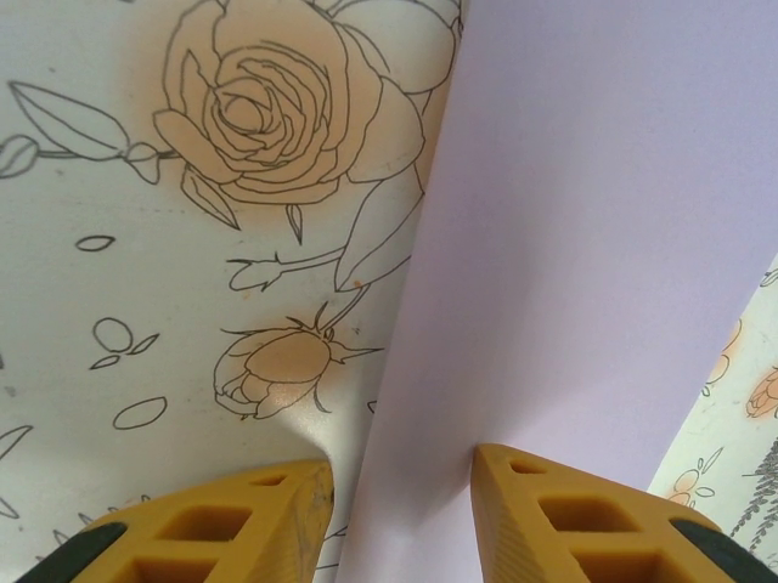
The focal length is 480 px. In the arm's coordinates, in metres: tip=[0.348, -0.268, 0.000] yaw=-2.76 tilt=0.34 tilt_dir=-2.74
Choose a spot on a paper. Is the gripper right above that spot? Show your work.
Paper: at (598, 237)
Spot straight below the gripper: (393, 469)
Offset right in the image ≈ 0.039 m
Offset up in the image ≈ 0.044 m
Image right, in the arm's axes = (cos(yaw), sin(yaw)) = (cos(-2.76), sin(-2.76)) = (-0.928, -0.372)
Image up, in the arm's axes = (-sin(yaw), cos(yaw)) = (0.372, -0.928)
Move = offset right × image right + offset up × image up = 0.039 × (-0.928, -0.372) + 0.044 × (0.372, -0.928) = (-0.020, -0.055) m
New position = tip + move = (0.348, -0.268) + (-0.020, -0.055) = (0.328, -0.323) m
Distance to move = √((-0.020)² + (-0.055)²) = 0.059 m
Lined up (within 0.02 m)? 0.059 ≥ 0.02, so no
